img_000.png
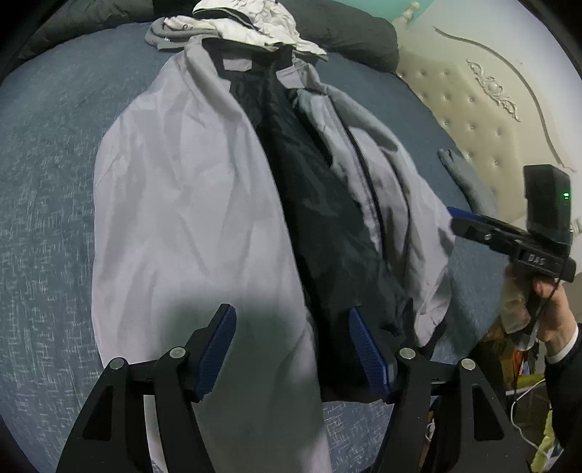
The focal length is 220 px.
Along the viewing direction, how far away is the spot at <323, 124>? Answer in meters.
Estimated at 0.196 meters.

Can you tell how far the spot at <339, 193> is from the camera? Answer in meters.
Approximately 0.176 meters.

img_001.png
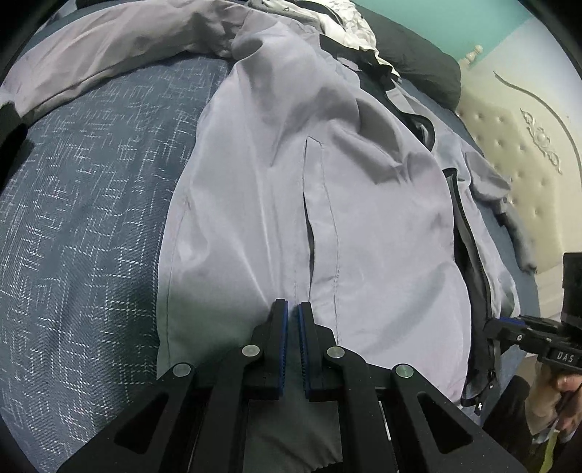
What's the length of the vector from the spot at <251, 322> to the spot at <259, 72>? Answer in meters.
Estimated: 0.144 meters.

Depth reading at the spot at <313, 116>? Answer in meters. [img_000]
About 0.203 meters from the camera.

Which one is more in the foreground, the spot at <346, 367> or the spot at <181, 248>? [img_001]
The spot at <346, 367> is closer to the camera.

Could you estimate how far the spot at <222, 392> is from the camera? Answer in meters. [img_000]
0.121 meters or so.

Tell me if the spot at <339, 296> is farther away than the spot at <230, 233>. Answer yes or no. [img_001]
yes

